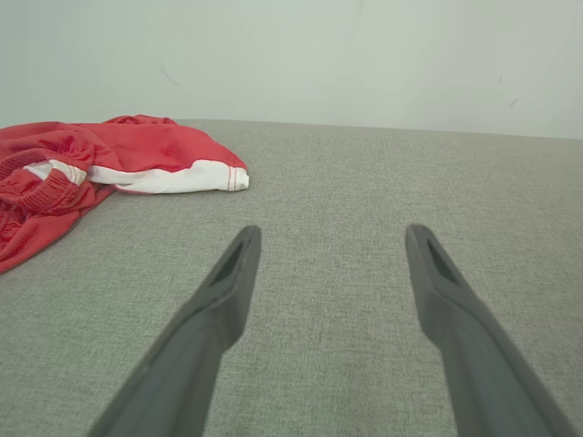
the surface at 442,271 to the surface at 283,385 dist: 0.122 meters.
the surface at 283,385-the surface at 143,172 closer to camera: The surface at 283,385.
camera-to-surface at 333,387 distance: 0.176 meters.
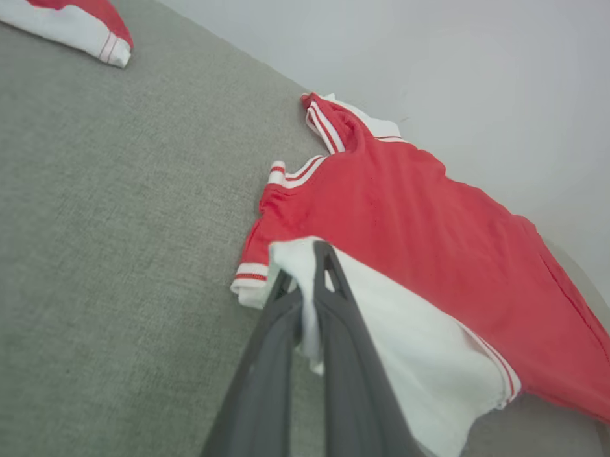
the surface at 407,34 to the surface at 255,307 dist: 0.534 meters.
the surface at 484,310-the surface at 255,307 closer to camera: The surface at 255,307.
camera-to-surface at 407,34 distance: 0.512 meters.
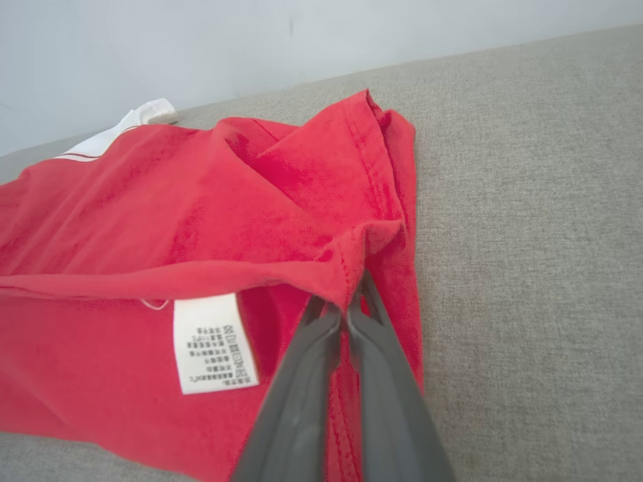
the surface at 601,75 to the surface at 445,53 dist: 0.234 meters.
the surface at 601,75-the surface at 522,450 closer to camera: The surface at 522,450.
camera-to-surface at 185,227 distance: 0.201 meters.
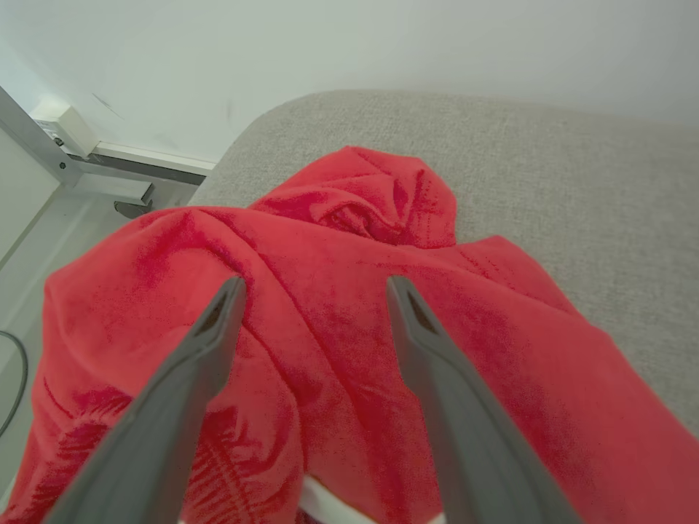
the surface at 673,306 to the surface at 632,320 dist: 0.018 meters.
the surface at 584,151-the surface at 673,306 closer to camera: The surface at 673,306.
camera-to-surface at 484,61 distance: 0.327 meters.
